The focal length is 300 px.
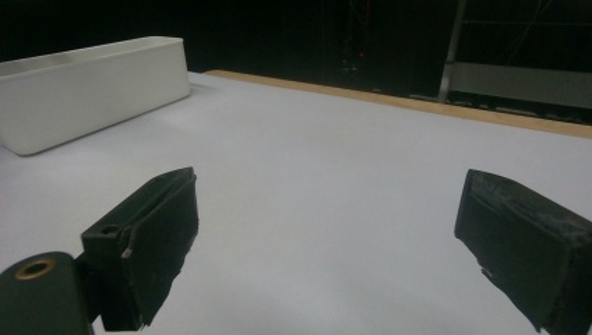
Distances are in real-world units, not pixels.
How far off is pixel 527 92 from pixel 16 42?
2.004 meters

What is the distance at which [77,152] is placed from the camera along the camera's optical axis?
1.224 feet

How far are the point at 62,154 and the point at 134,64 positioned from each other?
0.506 ft

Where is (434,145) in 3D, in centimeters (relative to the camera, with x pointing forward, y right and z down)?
(34.5, 15.9, -2.4)

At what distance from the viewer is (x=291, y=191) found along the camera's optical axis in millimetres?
286

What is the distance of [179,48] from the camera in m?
0.482

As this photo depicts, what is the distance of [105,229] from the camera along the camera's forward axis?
0.063 m

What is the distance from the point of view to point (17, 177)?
331 millimetres

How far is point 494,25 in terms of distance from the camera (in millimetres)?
1420

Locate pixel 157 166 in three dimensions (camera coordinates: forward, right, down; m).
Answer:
(0.338, -0.154, 0.000)

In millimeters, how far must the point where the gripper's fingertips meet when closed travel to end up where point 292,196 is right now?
169

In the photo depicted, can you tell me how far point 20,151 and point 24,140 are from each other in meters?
0.018

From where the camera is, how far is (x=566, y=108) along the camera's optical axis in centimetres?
147.4

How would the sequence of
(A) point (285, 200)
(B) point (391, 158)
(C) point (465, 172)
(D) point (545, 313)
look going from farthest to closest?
(B) point (391, 158)
(C) point (465, 172)
(A) point (285, 200)
(D) point (545, 313)

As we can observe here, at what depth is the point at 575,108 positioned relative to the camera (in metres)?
1.451

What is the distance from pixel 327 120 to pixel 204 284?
28.0 centimetres

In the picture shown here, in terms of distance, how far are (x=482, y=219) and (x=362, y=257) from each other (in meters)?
0.146

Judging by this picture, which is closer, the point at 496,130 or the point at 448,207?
the point at 448,207

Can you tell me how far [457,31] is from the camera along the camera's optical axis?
1472 millimetres

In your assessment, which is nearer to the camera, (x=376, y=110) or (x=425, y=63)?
(x=376, y=110)

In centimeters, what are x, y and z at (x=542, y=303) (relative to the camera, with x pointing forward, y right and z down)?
(6.2, 5.1, 2.8)

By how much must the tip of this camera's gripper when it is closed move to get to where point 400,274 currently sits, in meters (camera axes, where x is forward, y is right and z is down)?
(0.089, 0.061, 0.065)

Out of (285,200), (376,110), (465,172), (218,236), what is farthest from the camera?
(376,110)

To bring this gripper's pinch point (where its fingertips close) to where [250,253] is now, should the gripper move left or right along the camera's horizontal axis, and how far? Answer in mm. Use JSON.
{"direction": "left", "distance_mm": 42}

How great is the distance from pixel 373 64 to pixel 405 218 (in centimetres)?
163.7

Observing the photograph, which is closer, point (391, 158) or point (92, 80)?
point (391, 158)

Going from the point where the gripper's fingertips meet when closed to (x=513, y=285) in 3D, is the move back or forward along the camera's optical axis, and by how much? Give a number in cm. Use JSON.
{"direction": "back", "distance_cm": 4.1}
